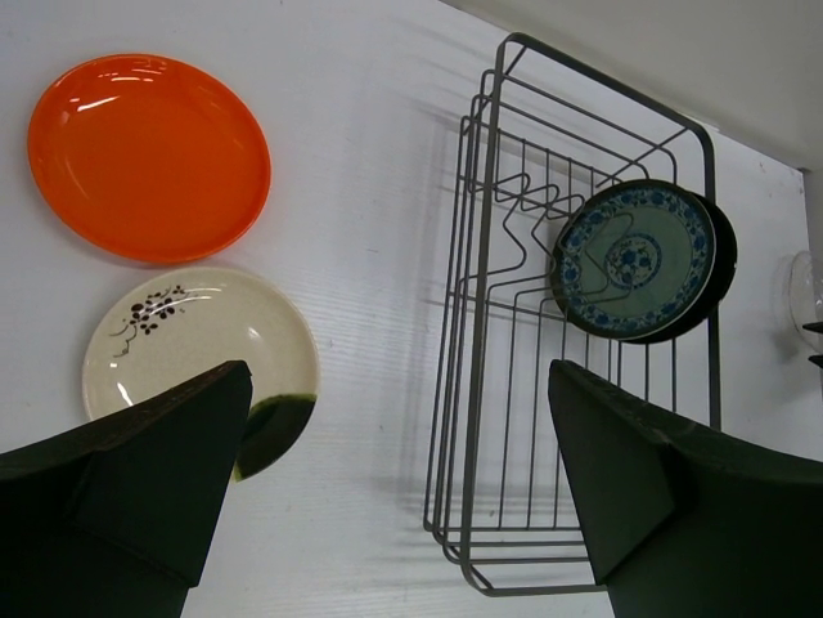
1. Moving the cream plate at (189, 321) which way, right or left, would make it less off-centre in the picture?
right
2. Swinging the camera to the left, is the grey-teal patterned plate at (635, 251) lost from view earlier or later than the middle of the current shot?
earlier
